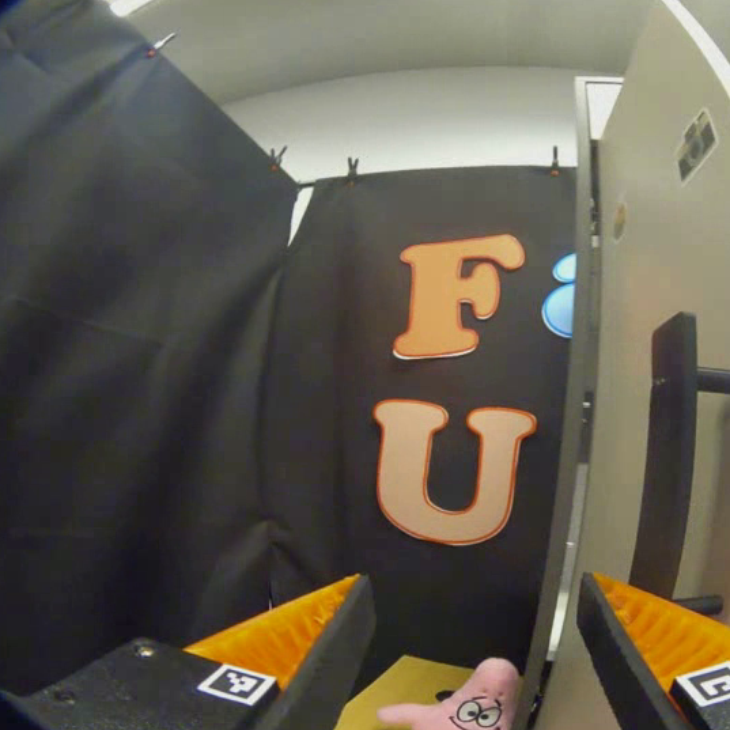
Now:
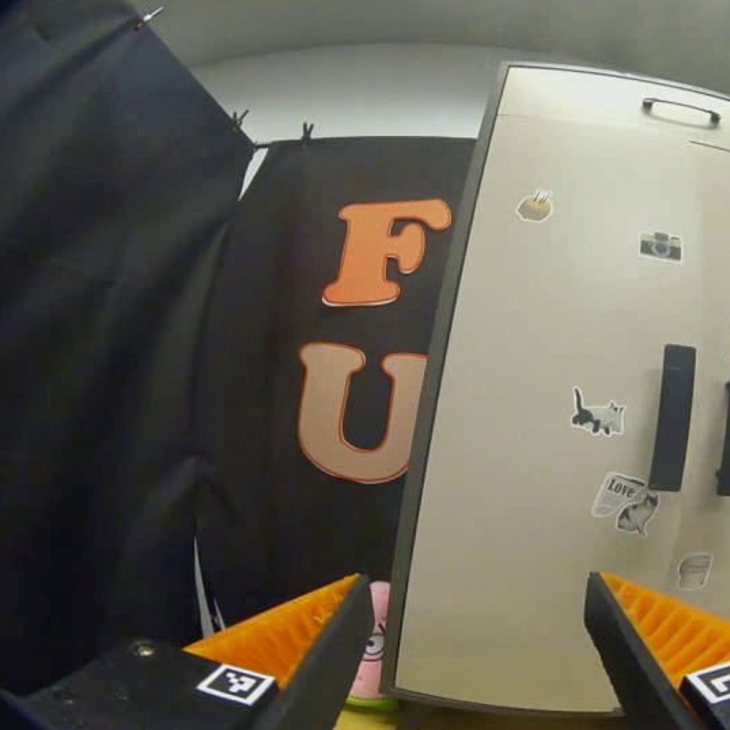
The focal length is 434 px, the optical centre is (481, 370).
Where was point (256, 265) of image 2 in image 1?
[316, 316]
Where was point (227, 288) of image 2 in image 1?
[287, 342]
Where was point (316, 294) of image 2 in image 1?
[386, 346]
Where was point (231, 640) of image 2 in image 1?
on the gripper
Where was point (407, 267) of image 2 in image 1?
[483, 312]
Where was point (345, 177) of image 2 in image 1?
[402, 215]
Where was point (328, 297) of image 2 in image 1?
[400, 349]
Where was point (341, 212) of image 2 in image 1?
[403, 254]
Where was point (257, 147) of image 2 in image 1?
[301, 186]
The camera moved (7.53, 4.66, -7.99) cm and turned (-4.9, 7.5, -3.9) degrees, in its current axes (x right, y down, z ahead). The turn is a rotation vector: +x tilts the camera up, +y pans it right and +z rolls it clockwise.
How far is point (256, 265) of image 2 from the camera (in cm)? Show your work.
Same point in image 1: (316, 316)
Lens distortion: too large to triangulate
Estimated depth ≈ 96.1 cm
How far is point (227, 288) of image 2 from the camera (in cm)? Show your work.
Same point in image 1: (287, 342)
Lens distortion: too large to triangulate
Estimated depth ≈ 92.8 cm
